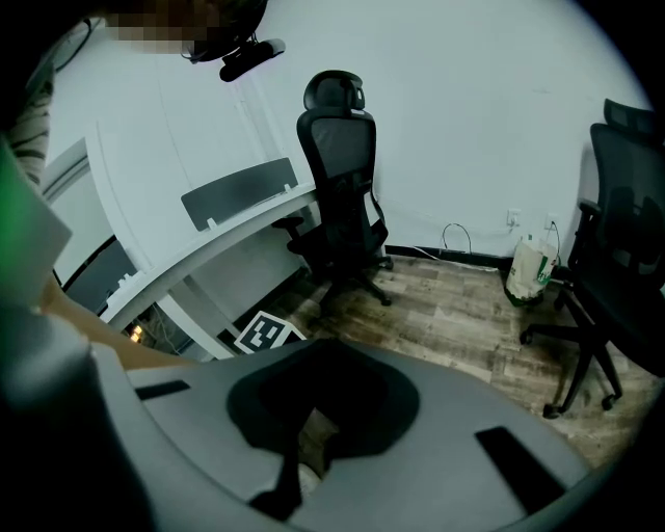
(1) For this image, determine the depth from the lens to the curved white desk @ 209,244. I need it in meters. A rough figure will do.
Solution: approximately 0.39 m
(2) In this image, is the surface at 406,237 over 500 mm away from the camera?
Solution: yep
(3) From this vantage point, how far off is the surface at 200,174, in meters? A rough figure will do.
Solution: approximately 0.77 m
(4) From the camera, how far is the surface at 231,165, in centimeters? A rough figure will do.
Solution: approximately 90 cm
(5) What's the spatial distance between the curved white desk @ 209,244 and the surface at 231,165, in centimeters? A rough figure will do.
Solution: approximately 88 cm
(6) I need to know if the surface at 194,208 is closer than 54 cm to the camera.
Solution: nope
